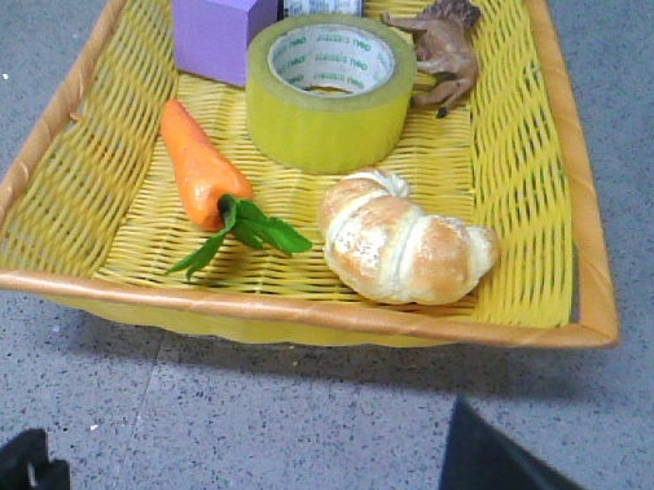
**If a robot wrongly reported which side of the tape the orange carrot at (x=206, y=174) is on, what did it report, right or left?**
right

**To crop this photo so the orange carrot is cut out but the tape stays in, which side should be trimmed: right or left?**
left

